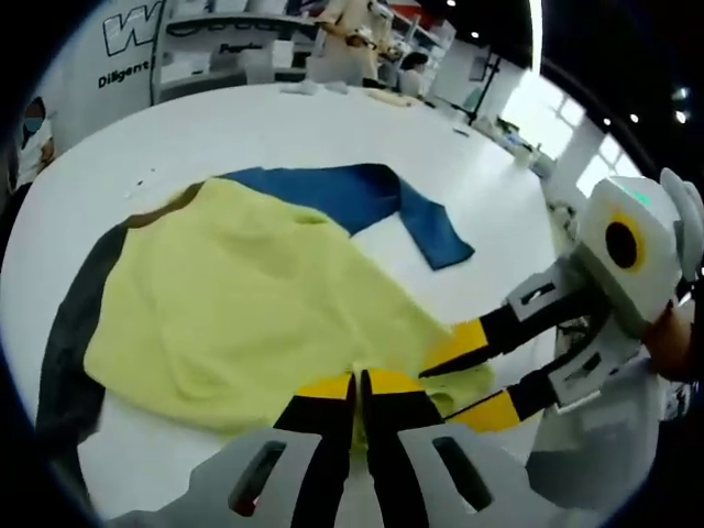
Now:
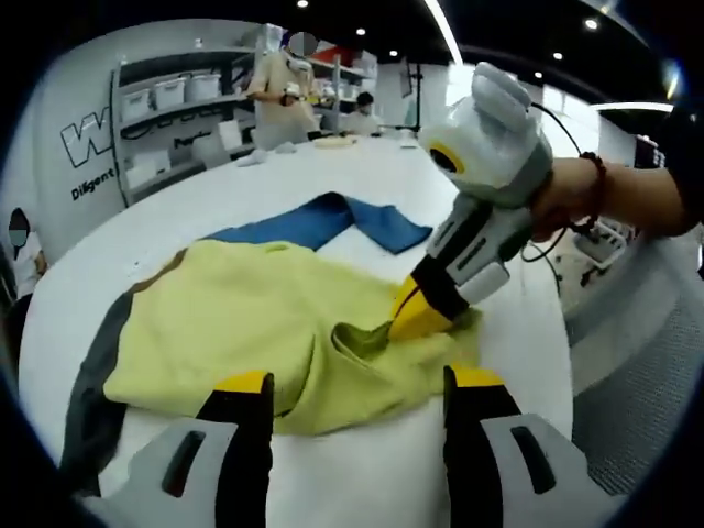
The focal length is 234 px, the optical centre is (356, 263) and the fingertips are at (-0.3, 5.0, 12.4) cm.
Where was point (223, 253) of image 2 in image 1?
[245, 205]
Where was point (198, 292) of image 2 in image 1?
[206, 251]
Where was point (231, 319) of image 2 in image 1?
[241, 304]
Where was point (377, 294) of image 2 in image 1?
[413, 321]
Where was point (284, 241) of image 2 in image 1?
[319, 211]
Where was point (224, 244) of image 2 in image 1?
[248, 192]
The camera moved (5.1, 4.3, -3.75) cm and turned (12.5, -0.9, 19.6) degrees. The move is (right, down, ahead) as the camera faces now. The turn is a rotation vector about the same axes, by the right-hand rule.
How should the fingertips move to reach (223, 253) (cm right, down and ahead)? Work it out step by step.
Match in image 1: (245, 205)
Lens distortion: significant, but it mostly cancels in the depth
Without the rotation = (245, 205) rotated by (-12.5, 0.9, -19.6) degrees = (247, 295)
Disparity in y = 295 - 253 = 42 px
Pixels from centre = 295 - 263 = 32 px
Depth = (focal length * move down - pixels from centre * move ahead) / disparity = (234 * 4.3 - 32 * (-3.75)) / 42 = (1006.2 - (-120)) / 42 = 1126.2 / 42 = 26.8 cm
Right of the camera: about -17.2 cm
Down from the camera: about -1.3 cm
From the fingertips = (right, down, depth) - fingertips = (-17.2, -1.3, 26.8) - (-0.3, 5.0, 12.4) = (-16.9, -6.3, 14.4) cm
Would the fingertips close on that exact spot? no
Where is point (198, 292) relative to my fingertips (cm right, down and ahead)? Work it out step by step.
Match in image 1: (206, 251)
Lens distortion: significant, but it mostly cancels in the depth
Without the rotation = (206, 251) rotated by (-12.5, 0.9, -19.6) degrees = (219, 354)
Disparity in y = 354 - 292 = 62 px
Pixels from centre = 354 - 263 = 91 px
Depth = (focal length * move down - pixels from centre * move ahead) / disparity = (234 * 4.3 - 91 * (-3.75)) / 62 = (1006.2 - (-341.25)) / 62 = 1347.45 / 62 = 21.7 cm
Right of the camera: about -17.7 cm
Down from the camera: about 3.2 cm
From the fingertips = (right, down, depth) - fingertips = (-17.7, 3.2, 21.7) - (-0.3, 5.0, 12.4) = (-17.4, -1.8, 9.3) cm
Would the fingertips close on that exact spot? no
